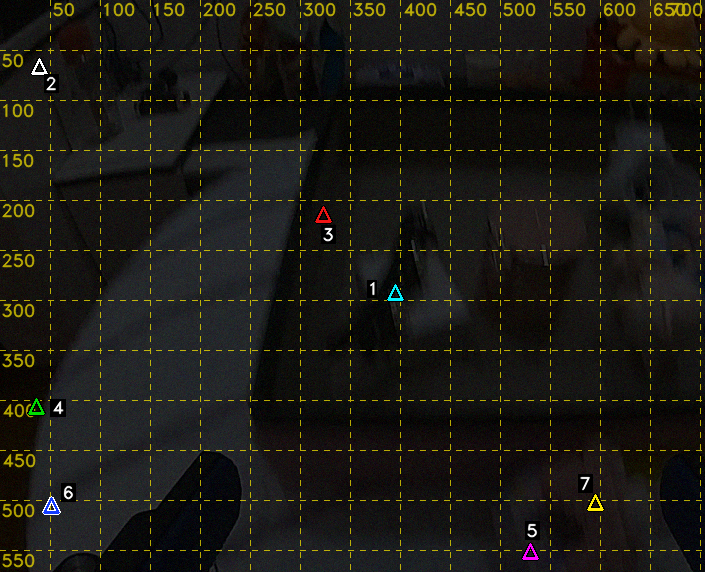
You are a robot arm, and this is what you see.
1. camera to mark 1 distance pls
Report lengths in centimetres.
22.4
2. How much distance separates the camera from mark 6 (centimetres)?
20.2
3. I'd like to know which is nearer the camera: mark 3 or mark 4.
mark 3
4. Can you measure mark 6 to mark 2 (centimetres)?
98.9
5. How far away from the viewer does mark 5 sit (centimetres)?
16.1
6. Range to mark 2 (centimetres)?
86.0
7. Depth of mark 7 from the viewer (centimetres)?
14.7
